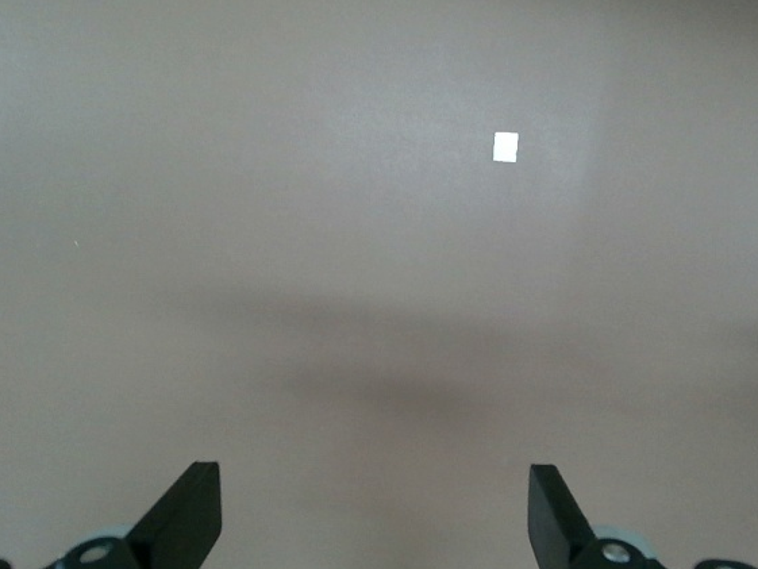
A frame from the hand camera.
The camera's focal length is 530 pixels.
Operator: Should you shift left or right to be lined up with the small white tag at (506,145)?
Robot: right
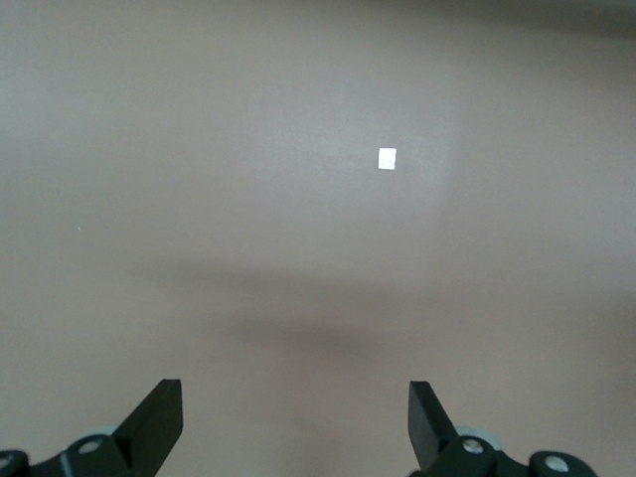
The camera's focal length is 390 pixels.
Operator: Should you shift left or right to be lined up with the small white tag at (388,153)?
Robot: right
